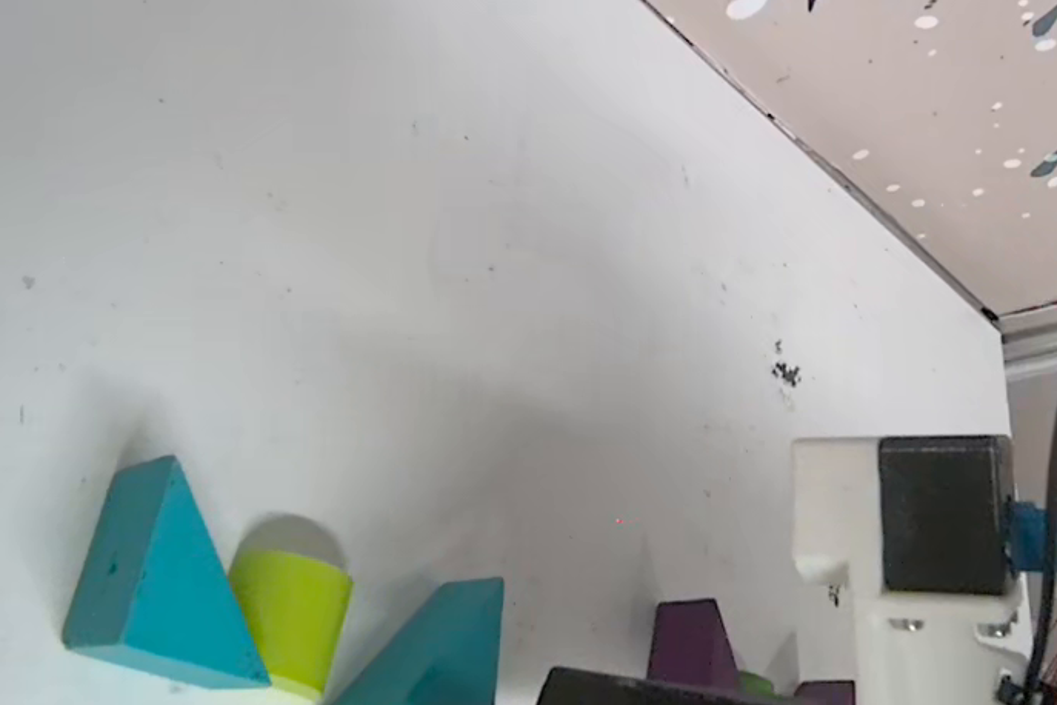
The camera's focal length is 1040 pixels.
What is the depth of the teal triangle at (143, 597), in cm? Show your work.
Actual size ≈ 3.7 cm
Opposite edges: (65, 630), (221, 565)
Size in the image = √((221 - 65)² + (630 - 565)²) = 169 px
Depth = focal length · actual size / size in the image = 1040 · 3.7 / 169 = 22.8 cm
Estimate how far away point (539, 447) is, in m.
0.386
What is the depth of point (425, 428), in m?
0.345
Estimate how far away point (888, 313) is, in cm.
67.2
